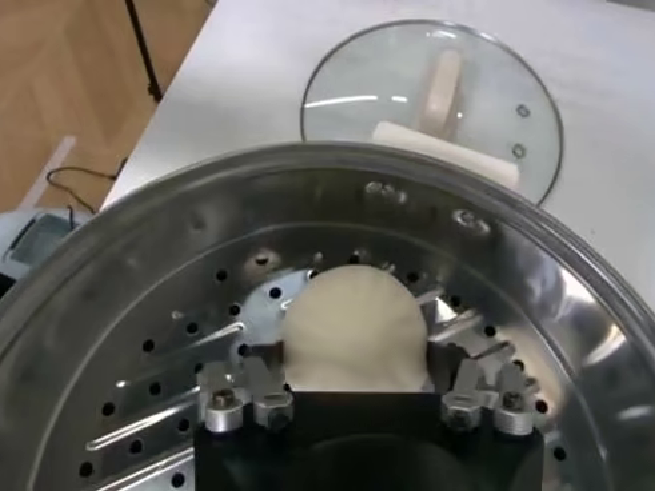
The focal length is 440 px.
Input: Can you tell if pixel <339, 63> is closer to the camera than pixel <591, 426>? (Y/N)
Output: N
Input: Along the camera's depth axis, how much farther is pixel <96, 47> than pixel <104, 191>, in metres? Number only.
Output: 0.21
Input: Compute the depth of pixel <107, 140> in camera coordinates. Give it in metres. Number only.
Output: 1.36
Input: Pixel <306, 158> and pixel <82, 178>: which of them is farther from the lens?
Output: pixel <82, 178>
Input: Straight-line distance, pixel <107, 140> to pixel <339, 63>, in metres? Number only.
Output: 1.10
